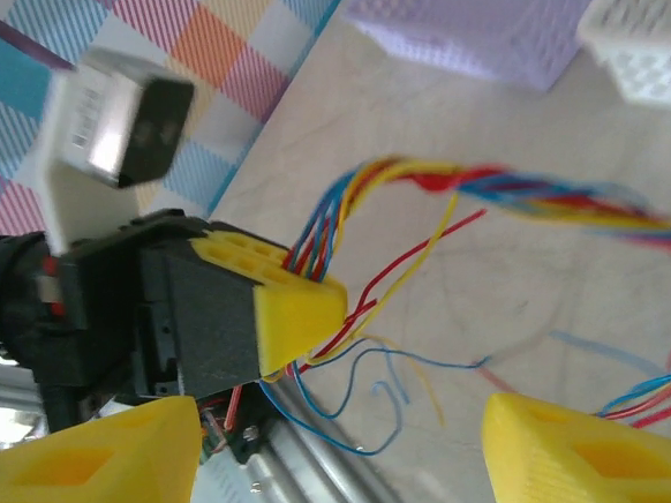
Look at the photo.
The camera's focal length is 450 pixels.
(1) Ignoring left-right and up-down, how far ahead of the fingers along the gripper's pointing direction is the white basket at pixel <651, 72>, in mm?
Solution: 233
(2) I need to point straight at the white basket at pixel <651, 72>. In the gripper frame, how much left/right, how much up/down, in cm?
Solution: right 19.7, then up 4.7
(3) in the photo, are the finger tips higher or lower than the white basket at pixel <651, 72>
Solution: lower
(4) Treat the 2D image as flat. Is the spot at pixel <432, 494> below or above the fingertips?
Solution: below
